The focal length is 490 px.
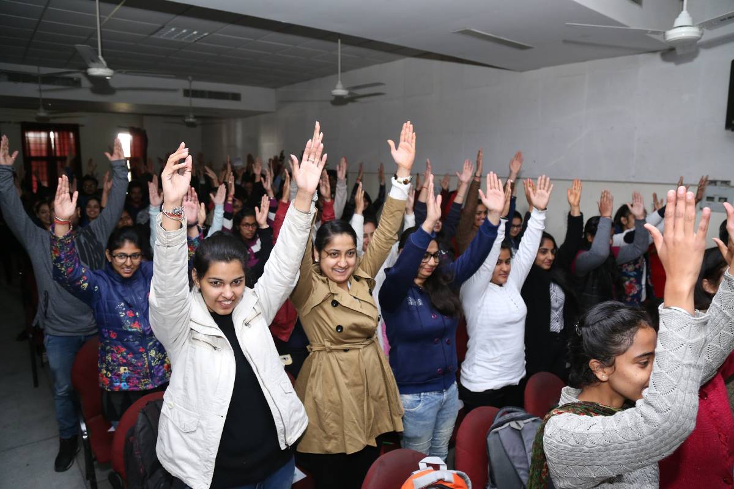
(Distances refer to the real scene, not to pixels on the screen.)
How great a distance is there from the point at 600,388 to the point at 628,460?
0.24 m

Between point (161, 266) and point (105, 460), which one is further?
point (105, 460)

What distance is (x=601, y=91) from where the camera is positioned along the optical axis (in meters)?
5.30

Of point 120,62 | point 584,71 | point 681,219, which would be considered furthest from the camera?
point 120,62

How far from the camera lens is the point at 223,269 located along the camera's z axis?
164 cm

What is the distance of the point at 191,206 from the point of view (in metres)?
2.64

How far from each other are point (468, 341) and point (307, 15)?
290cm

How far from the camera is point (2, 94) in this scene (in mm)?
8172

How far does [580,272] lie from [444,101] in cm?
429

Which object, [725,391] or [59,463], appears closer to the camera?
[725,391]

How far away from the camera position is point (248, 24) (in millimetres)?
6035

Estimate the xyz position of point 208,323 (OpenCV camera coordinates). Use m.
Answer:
(-0.52, 0.26, 1.61)

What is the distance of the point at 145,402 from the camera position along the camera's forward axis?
6.74ft

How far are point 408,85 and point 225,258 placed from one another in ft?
21.9

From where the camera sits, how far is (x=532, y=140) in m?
6.02

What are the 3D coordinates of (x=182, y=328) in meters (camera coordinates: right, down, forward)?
(-0.60, 0.27, 1.59)

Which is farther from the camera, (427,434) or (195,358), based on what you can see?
(427,434)

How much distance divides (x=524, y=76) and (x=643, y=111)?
156cm

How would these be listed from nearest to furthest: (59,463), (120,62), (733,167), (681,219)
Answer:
(681,219), (59,463), (733,167), (120,62)

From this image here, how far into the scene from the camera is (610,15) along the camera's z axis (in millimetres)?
3816

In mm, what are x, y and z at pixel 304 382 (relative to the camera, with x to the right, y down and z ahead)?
(-260, 581, 2055)

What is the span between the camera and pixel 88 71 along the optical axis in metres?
5.28

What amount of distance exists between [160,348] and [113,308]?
12.0 inches
